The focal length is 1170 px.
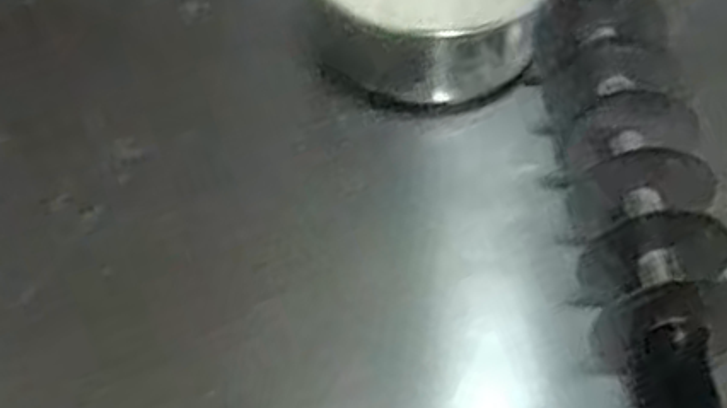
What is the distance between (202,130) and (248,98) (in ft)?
0.143

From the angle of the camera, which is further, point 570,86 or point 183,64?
point 183,64

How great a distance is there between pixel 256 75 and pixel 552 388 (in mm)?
350

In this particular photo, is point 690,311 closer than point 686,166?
Yes

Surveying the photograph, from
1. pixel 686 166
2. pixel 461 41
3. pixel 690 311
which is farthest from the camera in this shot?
pixel 461 41

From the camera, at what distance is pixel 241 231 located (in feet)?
2.725

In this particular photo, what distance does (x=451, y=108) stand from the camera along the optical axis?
81.8 centimetres

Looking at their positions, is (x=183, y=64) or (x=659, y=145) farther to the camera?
(x=183, y=64)

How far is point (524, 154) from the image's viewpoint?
0.730 m

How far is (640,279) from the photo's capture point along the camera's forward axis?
633 millimetres

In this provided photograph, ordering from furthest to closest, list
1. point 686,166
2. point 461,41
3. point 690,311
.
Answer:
point 461,41
point 686,166
point 690,311

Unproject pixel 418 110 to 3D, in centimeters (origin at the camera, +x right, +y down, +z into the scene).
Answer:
(3.9, -6.6, 83.0)

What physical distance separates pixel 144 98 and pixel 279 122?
3.87 inches

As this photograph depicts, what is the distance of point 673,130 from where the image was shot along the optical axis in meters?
0.686

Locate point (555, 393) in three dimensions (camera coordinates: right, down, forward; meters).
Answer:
(0.104, 0.103, 0.629)

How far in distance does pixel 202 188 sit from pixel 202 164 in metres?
0.017

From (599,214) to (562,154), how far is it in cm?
5.2

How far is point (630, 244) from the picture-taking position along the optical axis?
0.636 m

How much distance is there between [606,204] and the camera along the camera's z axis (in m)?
0.667

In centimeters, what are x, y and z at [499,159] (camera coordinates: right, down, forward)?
(8.7, -2.8, 74.7)

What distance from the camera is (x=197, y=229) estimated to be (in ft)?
2.711

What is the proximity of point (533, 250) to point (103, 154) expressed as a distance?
0.288 m

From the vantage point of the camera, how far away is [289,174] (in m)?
0.842
